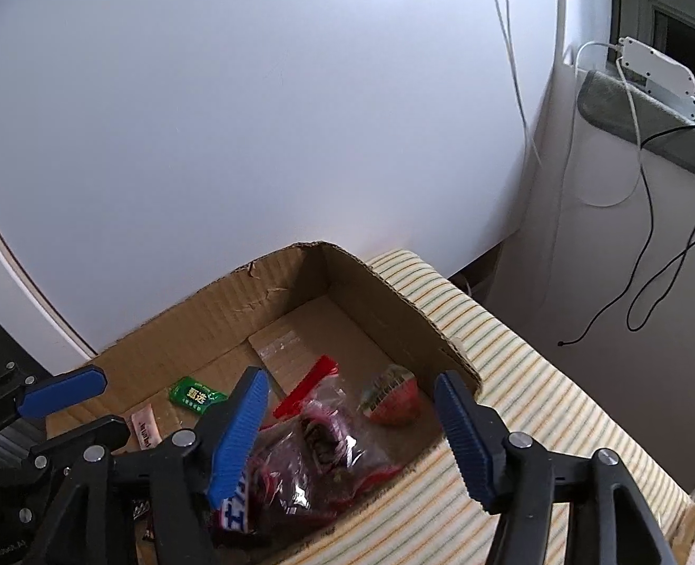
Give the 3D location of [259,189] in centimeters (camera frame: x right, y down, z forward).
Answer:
(-6.1, -6.5, 21.5)

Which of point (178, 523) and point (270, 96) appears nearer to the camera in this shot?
point (178, 523)

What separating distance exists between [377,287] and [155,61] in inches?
7.74

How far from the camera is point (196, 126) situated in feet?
0.533

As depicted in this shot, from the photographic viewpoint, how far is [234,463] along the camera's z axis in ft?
0.245

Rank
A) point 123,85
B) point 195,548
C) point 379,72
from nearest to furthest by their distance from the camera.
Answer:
point 195,548 < point 123,85 < point 379,72

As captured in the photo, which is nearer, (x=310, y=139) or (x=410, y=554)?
(x=410, y=554)

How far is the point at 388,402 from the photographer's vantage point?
19.2 cm

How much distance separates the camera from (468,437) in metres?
0.077

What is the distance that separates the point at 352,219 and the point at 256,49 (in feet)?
0.551

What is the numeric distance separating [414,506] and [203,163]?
0.815 feet

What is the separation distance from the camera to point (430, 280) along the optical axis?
28.8cm

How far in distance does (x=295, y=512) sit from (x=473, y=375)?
118 millimetres

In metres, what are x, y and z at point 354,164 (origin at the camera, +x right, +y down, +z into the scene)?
(0.005, -0.095, 0.251)

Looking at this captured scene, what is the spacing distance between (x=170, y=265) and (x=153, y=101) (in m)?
0.112

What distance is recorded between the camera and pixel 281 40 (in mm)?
157

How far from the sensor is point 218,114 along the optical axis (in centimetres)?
16.6

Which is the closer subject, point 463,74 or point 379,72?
point 379,72

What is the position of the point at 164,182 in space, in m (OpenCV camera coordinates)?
(-0.112, -0.062, 0.169)

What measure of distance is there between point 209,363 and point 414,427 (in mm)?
163

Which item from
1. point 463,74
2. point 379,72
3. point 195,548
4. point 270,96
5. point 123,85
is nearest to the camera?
point 195,548

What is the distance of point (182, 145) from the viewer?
0.537ft

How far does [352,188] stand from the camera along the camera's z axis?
0.868ft
